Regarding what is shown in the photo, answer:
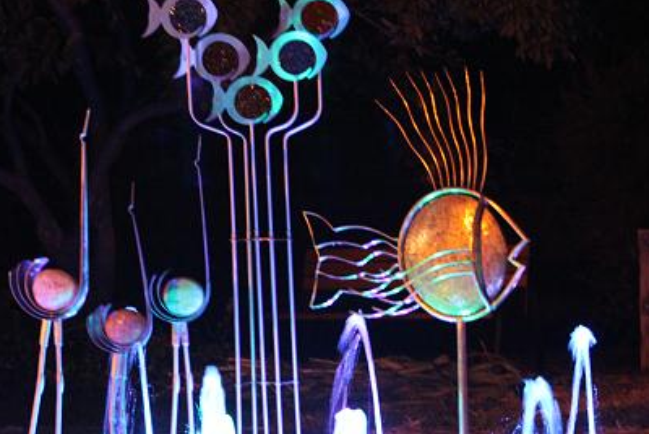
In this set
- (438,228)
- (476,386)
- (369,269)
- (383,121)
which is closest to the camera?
(438,228)

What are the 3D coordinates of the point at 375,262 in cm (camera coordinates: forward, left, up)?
(1231, -37, -33)

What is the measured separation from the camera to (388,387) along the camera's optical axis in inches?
735

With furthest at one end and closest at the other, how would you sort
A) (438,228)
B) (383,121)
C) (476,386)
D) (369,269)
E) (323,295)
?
(383,121) > (323,295) > (476,386) > (369,269) > (438,228)

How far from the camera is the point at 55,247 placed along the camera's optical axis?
2092cm

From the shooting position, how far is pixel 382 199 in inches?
1220

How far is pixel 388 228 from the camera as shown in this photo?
30.1m

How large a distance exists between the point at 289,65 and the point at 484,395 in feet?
23.6

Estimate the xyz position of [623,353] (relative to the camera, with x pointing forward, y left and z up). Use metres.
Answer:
(23.82, -4.18, -1.91)

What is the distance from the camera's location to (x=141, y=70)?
20407 mm

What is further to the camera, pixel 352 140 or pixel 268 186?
pixel 352 140

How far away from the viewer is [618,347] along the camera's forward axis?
24.9 meters

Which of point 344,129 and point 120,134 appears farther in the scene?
point 344,129

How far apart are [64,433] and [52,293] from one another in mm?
5173

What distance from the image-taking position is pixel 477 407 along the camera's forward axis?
16.7 meters

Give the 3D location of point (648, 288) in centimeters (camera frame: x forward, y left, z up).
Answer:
(2149, -407, -90)

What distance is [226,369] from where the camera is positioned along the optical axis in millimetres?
20216

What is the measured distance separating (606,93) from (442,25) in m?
6.33

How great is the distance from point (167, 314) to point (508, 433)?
4793 millimetres

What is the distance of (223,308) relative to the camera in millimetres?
24137

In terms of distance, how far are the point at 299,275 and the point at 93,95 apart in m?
7.55

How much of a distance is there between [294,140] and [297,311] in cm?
264

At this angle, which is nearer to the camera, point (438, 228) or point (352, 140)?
point (438, 228)
